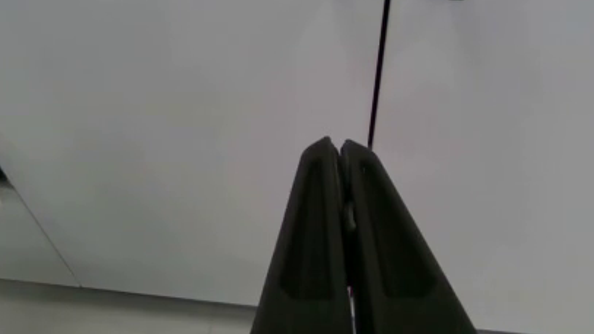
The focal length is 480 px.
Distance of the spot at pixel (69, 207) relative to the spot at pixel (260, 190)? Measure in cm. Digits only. 23.0
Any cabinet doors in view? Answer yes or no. Yes
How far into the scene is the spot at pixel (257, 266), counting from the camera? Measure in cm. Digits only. 60.4
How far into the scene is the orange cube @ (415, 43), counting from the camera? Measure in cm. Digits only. Not found
